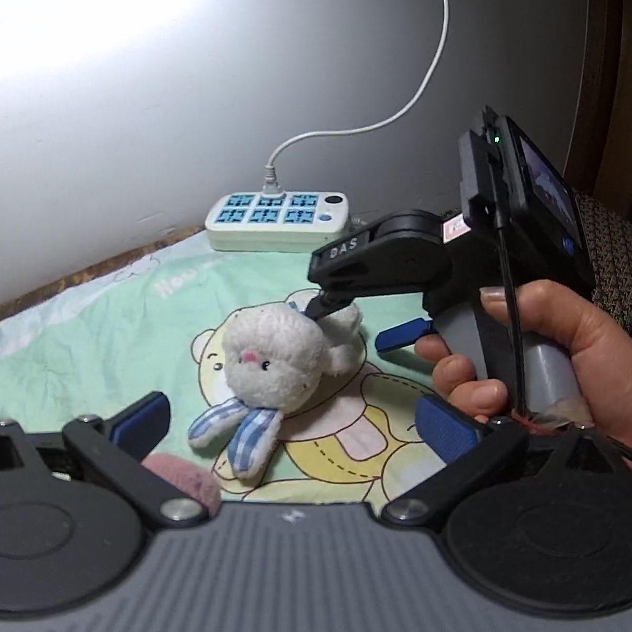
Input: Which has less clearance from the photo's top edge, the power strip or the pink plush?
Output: the power strip
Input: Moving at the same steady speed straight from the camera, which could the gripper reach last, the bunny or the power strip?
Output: the power strip
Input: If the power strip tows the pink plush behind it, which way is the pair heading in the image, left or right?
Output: right
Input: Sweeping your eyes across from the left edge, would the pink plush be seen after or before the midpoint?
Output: before
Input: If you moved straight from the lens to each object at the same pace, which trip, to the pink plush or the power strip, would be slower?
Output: the power strip
